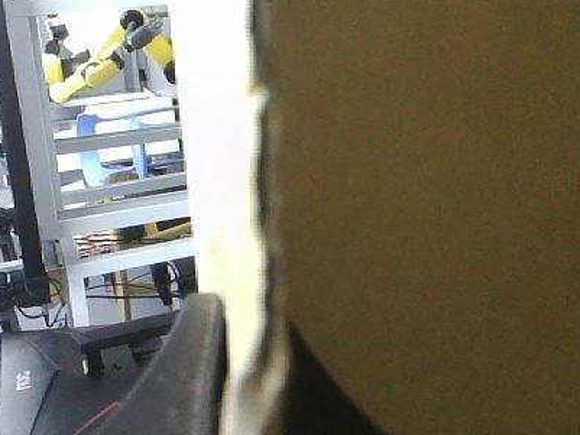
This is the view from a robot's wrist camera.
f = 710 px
### For this photo, is the point at (323, 428) or the point at (133, 207) closer to the camera? Use a full sentence.
For the point at (323, 428) versus the point at (133, 207), closer to the camera is the point at (323, 428).

### Less than 0.099 metres between the lens and the point at (123, 431)?
yes

### How much is the distance from the point at (73, 246) to the point at (323, 428) (m)? Use a full sentence.
As the crow flies, the point at (73, 246) to the point at (323, 428) is 1.94 metres.

### Depth reading at the point at (207, 363) (m)? Use a full sentence.
The range from the camera to the point at (207, 363) is 0.09 metres.

### For my depth test, please say which of the point at (3, 26) and the point at (73, 246) is the farther object. Use a full sentence.
Of the pair the point at (3, 26) and the point at (73, 246), the one farther out is the point at (73, 246).

### What depth would a depth sensor at the camera report for the point at (54, 207) (m)? Use a full sentence.
Along the camera's viewing axis, the point at (54, 207) is 1.86 metres out.

### How much distance lies between the point at (3, 26) and the point at (123, 431), point to point (m)? Use a full sentence.
The estimated distance from the point at (123, 431) to the point at (3, 26) is 1.70 metres.

